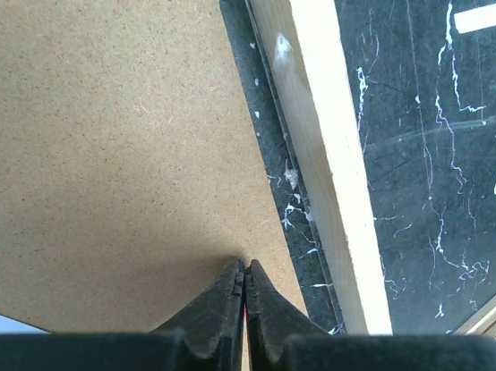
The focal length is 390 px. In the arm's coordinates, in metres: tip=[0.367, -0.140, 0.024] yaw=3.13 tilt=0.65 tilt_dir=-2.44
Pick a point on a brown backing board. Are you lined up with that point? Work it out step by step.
Brown backing board: pixel (75, 197)
Spot straight below the gripper: (240, 262)
Gap right in the image ≈ -0.053 m
Gap up in the image ≈ 0.039 m
Image right, in the arm's axes = (cos(yaw), sin(yaw)) = (cos(3.13), sin(3.13)) = (-1.000, 0.012)
Image up, in the arm's axes = (-sin(yaw), cos(yaw)) = (-0.012, -1.000)
Move = gap right × image right + gap up × image up = -0.053 × (-1.000, 0.012) + 0.039 × (-0.012, -1.000) = (0.053, -0.040) m
New position = tip + move = (0.367, -0.140) + (0.053, -0.040) = (0.420, -0.180) m
Length of the move = √(0.053² + (-0.040)²) = 0.066 m
Lined up (within 0.02 m)? 0.066 ≥ 0.02, so no
